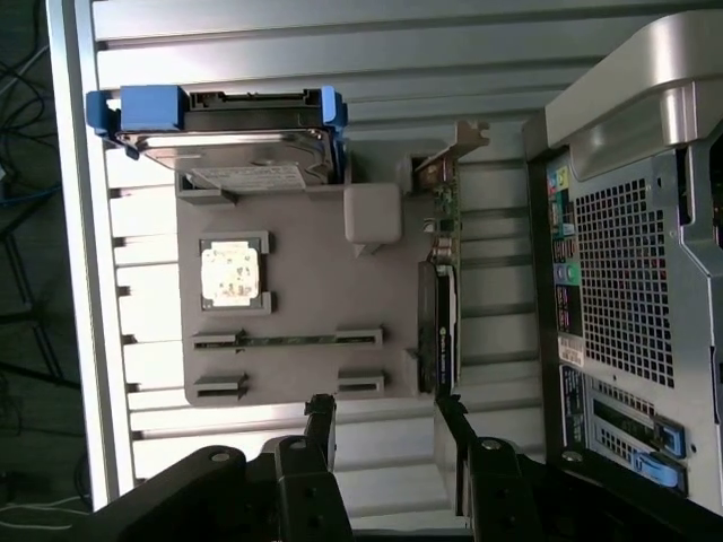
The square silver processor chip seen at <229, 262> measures 0.045 metres across.
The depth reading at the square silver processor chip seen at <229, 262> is 0.343 metres.
